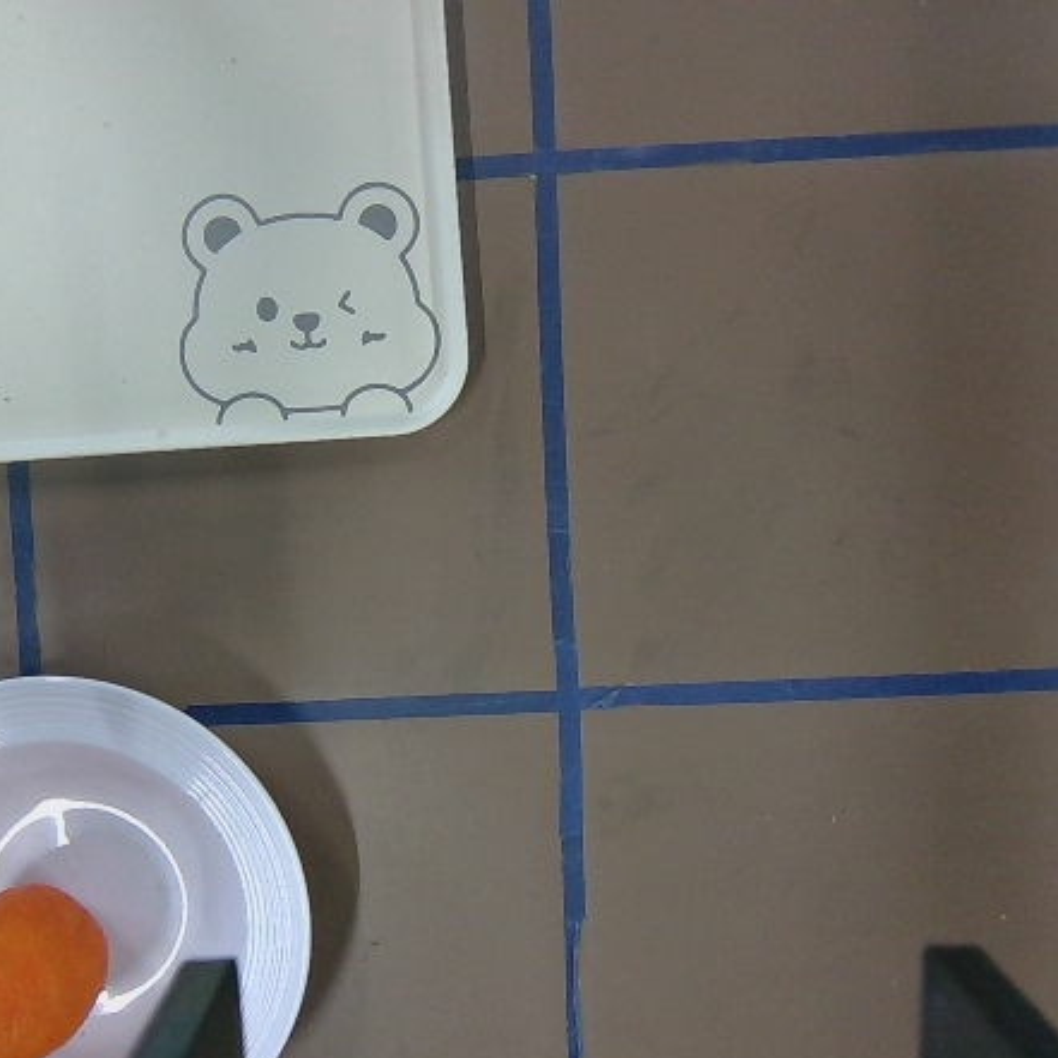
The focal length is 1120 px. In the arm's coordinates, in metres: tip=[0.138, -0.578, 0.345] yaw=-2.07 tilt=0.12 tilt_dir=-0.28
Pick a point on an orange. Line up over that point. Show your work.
Orange: pixel (20, 965)
Where the gripper would land: (542, 705)
Gap right in the picture ≈ -0.215 m
Gap up in the picture ≈ -0.096 m
Picture right, in the arm's axes = (cos(yaw), sin(yaw)) = (cos(-2.07), sin(-2.07)) = (-0.479, -0.878)
Picture up, in the arm's axes = (-sin(yaw), cos(yaw)) = (0.878, -0.479)
Move = gap right × picture right + gap up × picture up = -0.215 × (-0.479, -0.878) + (-0.096) × (0.878, -0.479) = (0.019, 0.235) m
Target = tip + move = (0.138, -0.578) + (0.019, 0.235) = (0.157, -0.343) m
Distance to move = √(0.019² + 0.235²) = 0.236 m
Already lined up (within 0.02 m)? 0.236 ≥ 0.02, so no
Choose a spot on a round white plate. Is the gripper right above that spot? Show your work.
Round white plate: pixel (80, 785)
Where the gripper would land: (542, 705)
Gap right in the picture ≈ -0.208 m
Gap up in the picture ≈ -0.030 m
Picture right, in the arm's axes = (cos(yaw), sin(yaw)) = (cos(-2.07), sin(-2.07)) = (-0.479, -0.878)
Picture up, in the arm's axes = (-sin(yaw), cos(yaw)) = (0.878, -0.479)
Move = gap right × picture right + gap up × picture up = -0.208 × (-0.479, -0.878) + (-0.030) × (0.878, -0.479) = (0.073, 0.197) m
Target = tip + move = (0.138, -0.578) + (0.073, 0.197) = (0.211, -0.381) m
Distance to move = √(0.073² + 0.197²) = 0.210 m
Lined up (within 0.02 m)? 0.210 ≥ 0.02, so no
